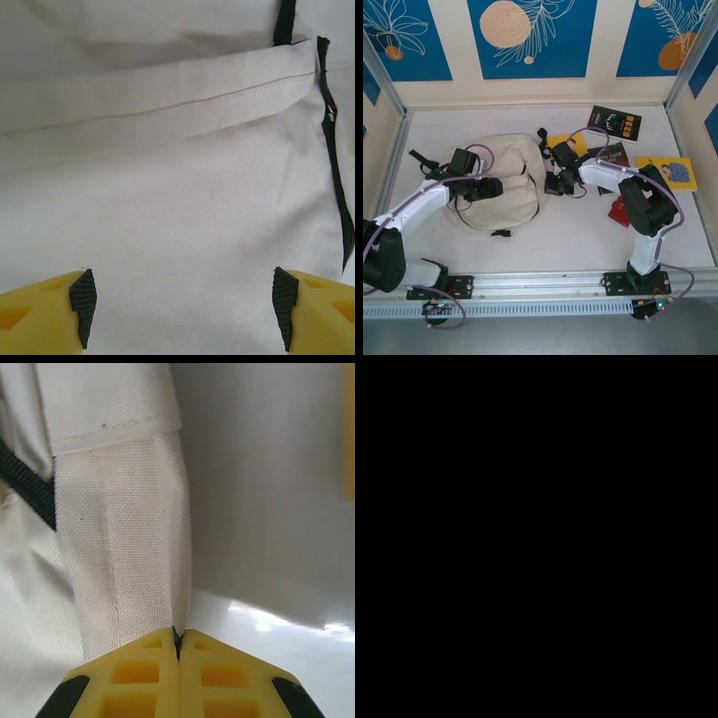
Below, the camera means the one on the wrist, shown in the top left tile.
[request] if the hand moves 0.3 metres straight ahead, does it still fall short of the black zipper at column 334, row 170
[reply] no
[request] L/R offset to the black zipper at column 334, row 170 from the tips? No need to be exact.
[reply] 11 centimetres to the right
